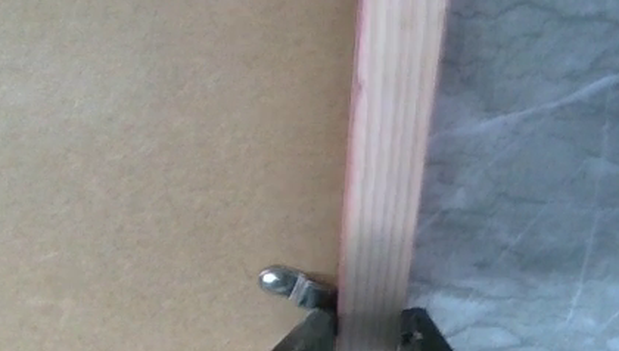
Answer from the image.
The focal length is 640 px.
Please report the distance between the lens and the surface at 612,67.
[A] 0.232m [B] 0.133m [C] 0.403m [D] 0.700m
B
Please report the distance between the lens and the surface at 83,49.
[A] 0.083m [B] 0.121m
B
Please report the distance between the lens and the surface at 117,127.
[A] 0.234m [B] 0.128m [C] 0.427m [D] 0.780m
B
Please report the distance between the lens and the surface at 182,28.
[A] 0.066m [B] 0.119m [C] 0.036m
B
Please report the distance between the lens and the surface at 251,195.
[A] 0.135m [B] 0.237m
A
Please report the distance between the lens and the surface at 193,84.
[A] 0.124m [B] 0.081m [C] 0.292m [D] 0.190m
A
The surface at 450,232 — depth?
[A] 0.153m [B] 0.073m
A
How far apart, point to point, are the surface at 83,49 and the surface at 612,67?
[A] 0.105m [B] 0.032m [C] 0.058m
A
